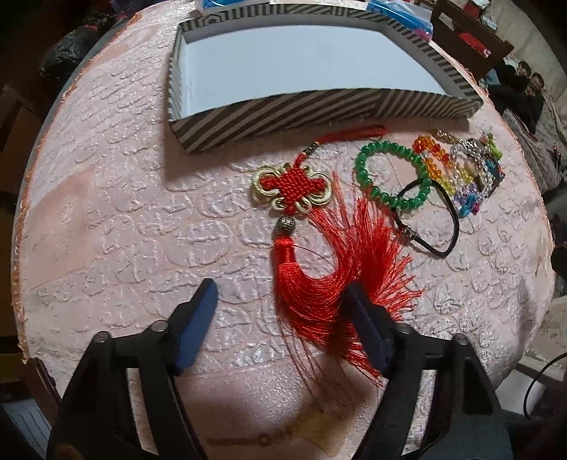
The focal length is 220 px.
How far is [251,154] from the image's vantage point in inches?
5.62

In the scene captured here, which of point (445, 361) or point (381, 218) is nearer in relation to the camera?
point (445, 361)

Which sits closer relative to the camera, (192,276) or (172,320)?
(172,320)

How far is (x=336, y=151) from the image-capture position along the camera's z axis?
5.74 inches

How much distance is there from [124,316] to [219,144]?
0.136 m

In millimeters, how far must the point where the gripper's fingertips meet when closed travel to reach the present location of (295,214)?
46

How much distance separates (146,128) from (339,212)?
175 millimetres

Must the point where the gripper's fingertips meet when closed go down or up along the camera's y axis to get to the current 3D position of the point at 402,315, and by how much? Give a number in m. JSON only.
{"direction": "down", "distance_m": 0.019}

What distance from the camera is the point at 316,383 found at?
0.106 metres

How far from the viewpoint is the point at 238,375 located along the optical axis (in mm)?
106

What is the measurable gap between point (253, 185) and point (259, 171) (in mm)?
12

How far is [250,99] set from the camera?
0.109 m

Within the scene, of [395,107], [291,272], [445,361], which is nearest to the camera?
[445,361]

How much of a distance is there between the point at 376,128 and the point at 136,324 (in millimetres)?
229

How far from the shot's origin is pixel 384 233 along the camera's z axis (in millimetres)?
130

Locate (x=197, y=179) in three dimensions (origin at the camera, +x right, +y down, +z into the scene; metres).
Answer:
(-0.056, -0.036, 0.137)

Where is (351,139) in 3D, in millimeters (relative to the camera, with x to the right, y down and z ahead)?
(54, -70, 149)

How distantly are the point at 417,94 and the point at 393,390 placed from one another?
0.194 metres

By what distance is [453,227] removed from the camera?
13.4 cm

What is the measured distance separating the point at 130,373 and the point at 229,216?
0.134 meters

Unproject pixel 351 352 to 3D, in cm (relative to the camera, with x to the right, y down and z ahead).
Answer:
(4.3, 7.2, 11.1)

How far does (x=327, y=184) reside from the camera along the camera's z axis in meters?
0.136

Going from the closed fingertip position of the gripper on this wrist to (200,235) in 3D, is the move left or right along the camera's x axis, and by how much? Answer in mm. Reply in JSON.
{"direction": "left", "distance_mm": 49}

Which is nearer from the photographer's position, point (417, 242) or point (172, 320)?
point (172, 320)

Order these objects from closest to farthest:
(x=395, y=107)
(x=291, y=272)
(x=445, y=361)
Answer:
(x=445, y=361)
(x=291, y=272)
(x=395, y=107)

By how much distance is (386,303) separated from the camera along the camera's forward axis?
0.391ft

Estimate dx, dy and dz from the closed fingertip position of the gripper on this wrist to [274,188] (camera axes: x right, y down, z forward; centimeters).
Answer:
(-0.4, -6.1, 0.0)
